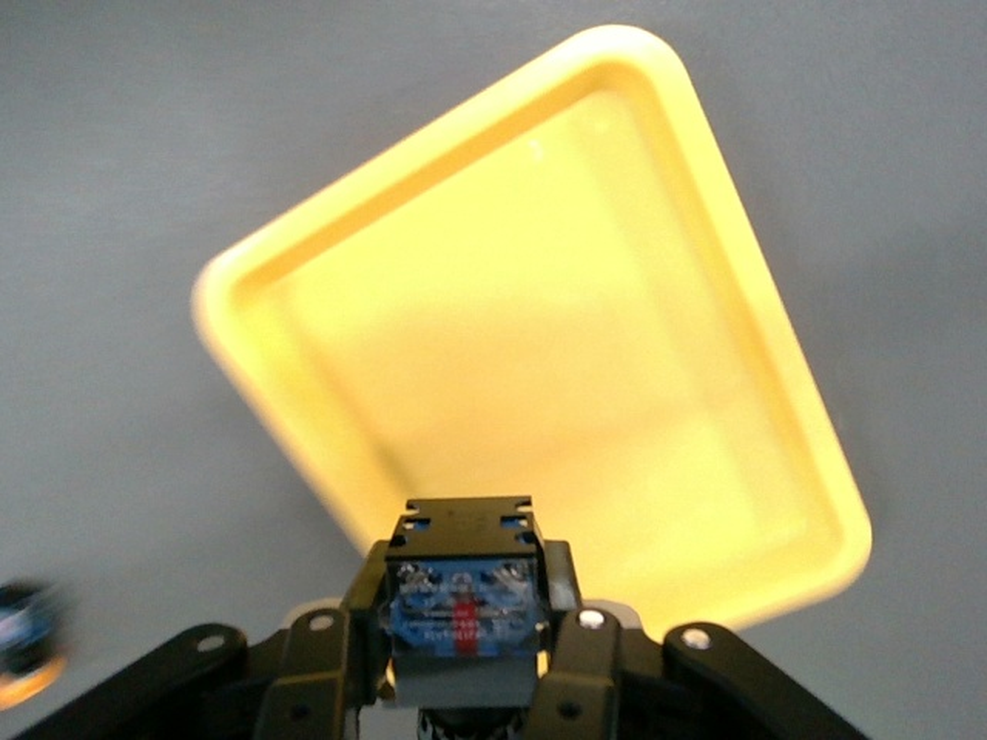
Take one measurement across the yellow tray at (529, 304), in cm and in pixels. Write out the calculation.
Actual span ≈ 27.0 cm
Edges: (347, 530), (769, 274)
Span in the image = sqrt((769 - 347)^2 + (530 - 274)^2) = 494 px
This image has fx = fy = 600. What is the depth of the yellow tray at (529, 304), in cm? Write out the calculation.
Depth = focal length * actual span / span in the image = 600 * 27.0 / 494 = 32.8 cm
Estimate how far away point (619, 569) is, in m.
0.39
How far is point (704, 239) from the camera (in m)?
0.30
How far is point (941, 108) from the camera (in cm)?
28.3
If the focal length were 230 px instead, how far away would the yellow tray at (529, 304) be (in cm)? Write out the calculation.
Depth = focal length * actual span / span in the image = 230 * 27.0 / 494 = 12.6 cm
